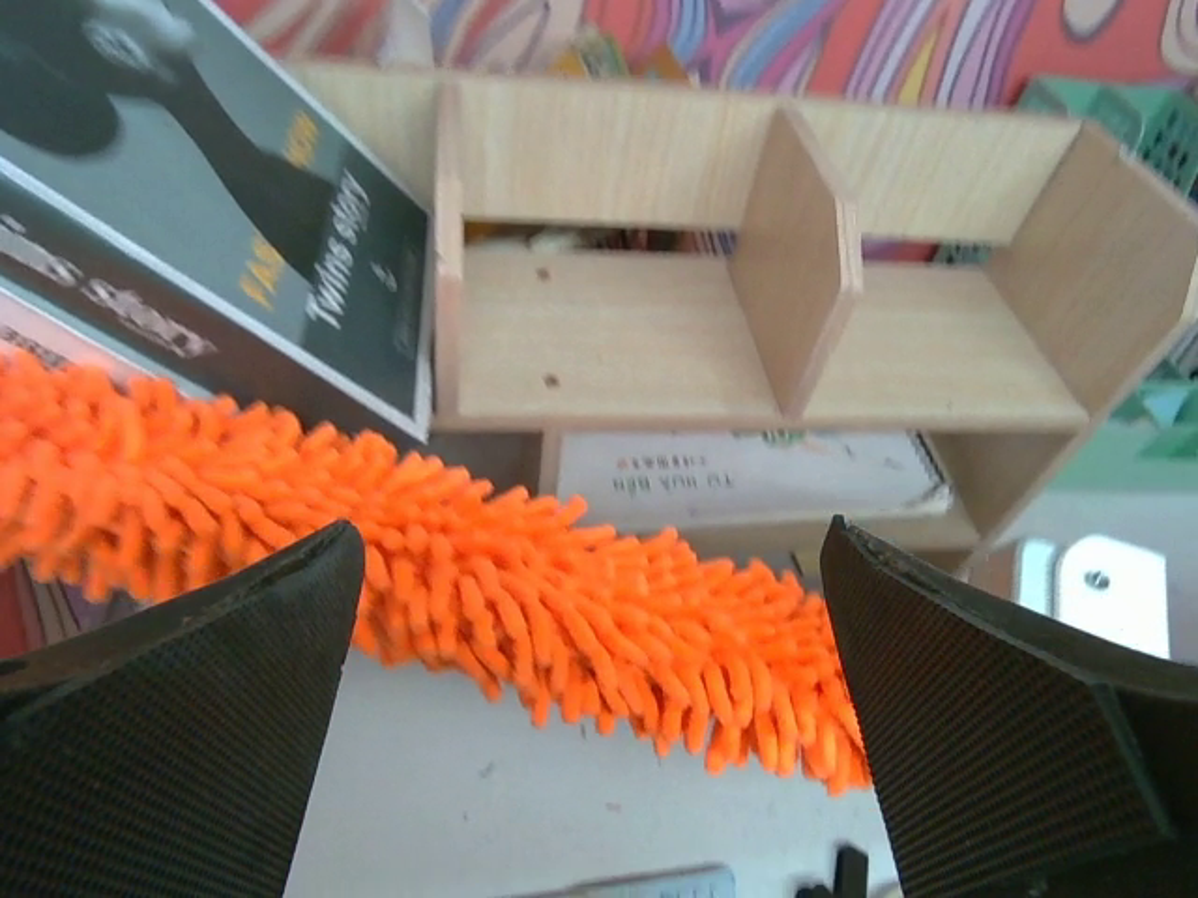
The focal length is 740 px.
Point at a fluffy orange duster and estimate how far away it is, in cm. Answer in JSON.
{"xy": [146, 491], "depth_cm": 24.2}
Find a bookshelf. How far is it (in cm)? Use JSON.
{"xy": [1004, 356], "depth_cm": 45.9}
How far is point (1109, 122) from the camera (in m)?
0.765
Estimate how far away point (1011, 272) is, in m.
0.493
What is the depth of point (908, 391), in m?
0.427
